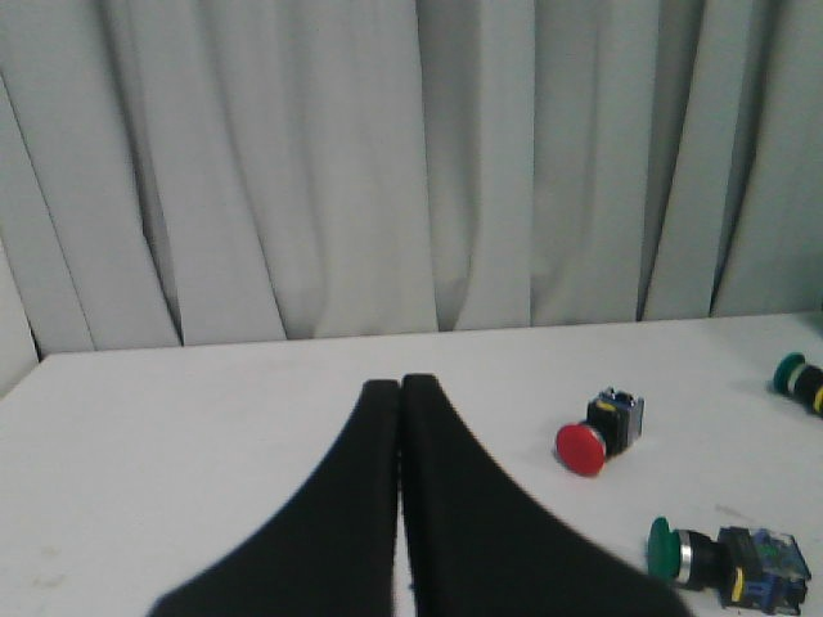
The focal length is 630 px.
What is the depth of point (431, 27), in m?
0.594
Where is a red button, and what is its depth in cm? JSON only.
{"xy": [581, 449], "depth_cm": 47.4}
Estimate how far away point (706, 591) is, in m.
0.374
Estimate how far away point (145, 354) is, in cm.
71.5
